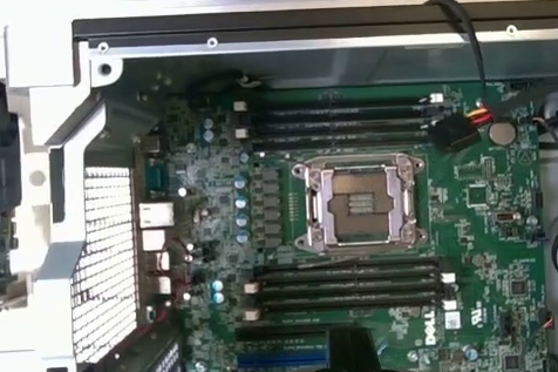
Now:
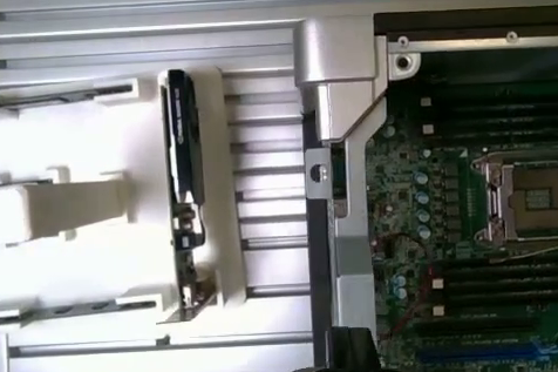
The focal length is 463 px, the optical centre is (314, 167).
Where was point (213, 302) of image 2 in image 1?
[24, 306]
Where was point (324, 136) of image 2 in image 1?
[35, 142]
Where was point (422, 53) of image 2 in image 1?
[124, 59]
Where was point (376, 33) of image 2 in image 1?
[77, 39]
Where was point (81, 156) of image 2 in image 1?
out of view
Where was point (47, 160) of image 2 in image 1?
out of view
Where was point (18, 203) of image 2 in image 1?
out of view
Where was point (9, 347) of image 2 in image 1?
out of view
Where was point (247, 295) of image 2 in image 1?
hidden
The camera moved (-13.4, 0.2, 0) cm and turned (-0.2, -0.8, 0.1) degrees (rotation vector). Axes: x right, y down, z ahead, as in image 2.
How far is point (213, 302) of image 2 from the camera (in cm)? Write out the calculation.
Match in image 1: (24, 306)
Lens distortion: small
Corrected for the turn = (24, 306) rotated by (0.2, 0.8, -0.1) degrees = (33, 304)
Shift in x = 33 − 213 = -180 px
Pixels from centre = 33 − 314 = -281 px
Depth = (focal length × move right − pixels from centre × move ahead) / shift = (463 × (-13.4) − (-281) × 0) / (-180) = (-6204.2 − 0) / (-180) = -6204.2 / (-180) = 34.5 cm
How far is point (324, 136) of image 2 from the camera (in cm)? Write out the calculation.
Match in image 1: (35, 142)
Lens distortion: small
Corrected for the turn = (35, 142) rotated by (0.2, 0.8, -0.1) degrees = (44, 141)
Shift in x = 44 − 324 = -280 px
Pixels from centre = 44 − 314 = -270 px
Depth = (focal length × move right − pixels from centre × move ahead) / shift = (463 × (-13.4) − (-270) × 0) / (-280) = (-6204.2 − 0) / (-280) = -6204.2 / (-280) = 22.2 cm
